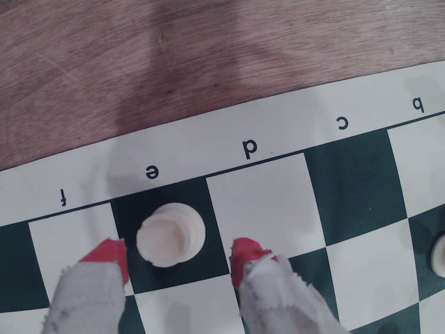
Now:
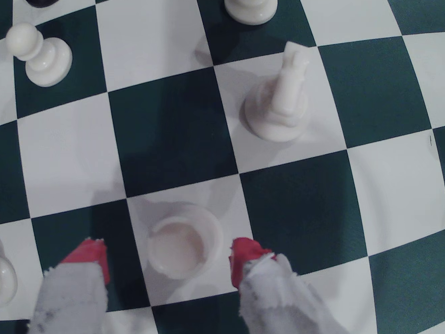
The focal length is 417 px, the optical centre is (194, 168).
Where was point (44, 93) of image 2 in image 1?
out of view
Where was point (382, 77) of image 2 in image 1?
out of view
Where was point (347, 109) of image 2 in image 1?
out of view
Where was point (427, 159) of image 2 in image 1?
out of view
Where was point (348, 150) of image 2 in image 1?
out of view
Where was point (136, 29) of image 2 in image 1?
out of view
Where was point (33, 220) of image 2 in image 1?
out of view
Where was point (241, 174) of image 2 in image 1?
out of view
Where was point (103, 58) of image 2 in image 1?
out of view
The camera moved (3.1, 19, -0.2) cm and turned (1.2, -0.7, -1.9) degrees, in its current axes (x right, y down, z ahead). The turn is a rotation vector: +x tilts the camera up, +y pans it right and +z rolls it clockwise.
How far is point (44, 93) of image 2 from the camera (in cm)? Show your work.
In image 1: out of view, so can't triangulate
Estimated depth ≈ 14.4 cm
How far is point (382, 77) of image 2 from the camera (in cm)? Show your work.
In image 1: out of view, so can't triangulate
Estimated depth ≈ 13.3 cm
